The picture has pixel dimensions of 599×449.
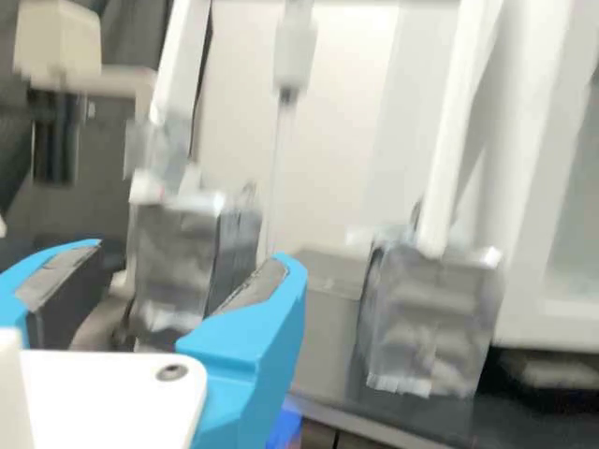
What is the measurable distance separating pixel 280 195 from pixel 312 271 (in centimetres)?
30.7

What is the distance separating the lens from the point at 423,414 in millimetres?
296

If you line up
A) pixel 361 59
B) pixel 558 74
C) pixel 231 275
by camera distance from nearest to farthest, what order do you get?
1. pixel 558 74
2. pixel 231 275
3. pixel 361 59

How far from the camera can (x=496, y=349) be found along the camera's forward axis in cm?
34.8

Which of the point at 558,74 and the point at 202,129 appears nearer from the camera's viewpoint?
the point at 558,74

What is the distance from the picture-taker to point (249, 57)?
1248 mm

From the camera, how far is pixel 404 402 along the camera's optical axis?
12.14 inches

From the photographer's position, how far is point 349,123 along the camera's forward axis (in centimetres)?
113.8

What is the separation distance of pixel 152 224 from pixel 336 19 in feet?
3.140

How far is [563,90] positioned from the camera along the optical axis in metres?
0.312

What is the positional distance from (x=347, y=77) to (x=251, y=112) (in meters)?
0.313

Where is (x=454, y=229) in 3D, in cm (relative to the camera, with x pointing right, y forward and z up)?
(14.9, 40.5, -0.5)

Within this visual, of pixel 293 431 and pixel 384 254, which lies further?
pixel 384 254

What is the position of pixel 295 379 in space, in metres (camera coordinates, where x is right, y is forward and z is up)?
(-0.006, 0.322, -0.122)

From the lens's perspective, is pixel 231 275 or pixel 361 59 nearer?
pixel 231 275

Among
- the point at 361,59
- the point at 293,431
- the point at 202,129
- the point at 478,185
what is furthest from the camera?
the point at 202,129

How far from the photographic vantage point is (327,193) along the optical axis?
1.174 meters

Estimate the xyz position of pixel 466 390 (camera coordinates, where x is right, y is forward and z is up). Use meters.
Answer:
(0.130, 0.328, -0.133)

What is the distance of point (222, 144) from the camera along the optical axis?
1.295m

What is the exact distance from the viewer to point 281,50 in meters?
0.352

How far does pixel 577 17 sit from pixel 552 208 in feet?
0.470

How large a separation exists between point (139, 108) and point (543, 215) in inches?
14.72

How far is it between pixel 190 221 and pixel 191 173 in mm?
74
